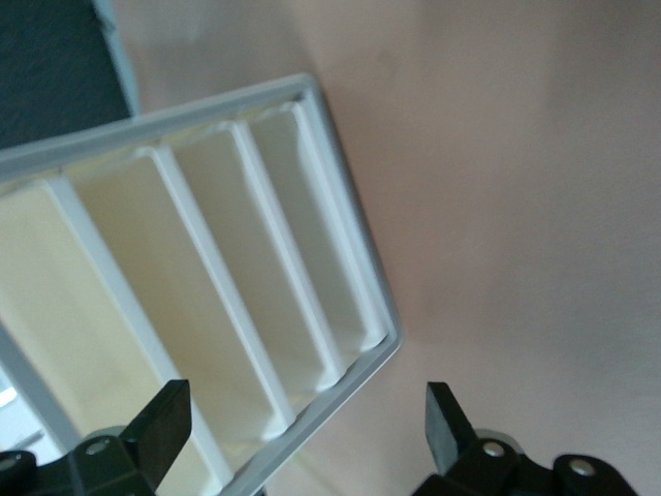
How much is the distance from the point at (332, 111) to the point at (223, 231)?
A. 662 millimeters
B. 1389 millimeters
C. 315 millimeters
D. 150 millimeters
D
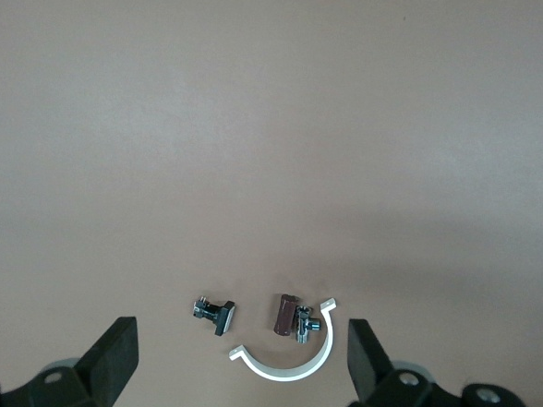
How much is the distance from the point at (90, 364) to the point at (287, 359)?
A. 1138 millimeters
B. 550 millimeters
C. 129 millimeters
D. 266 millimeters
B
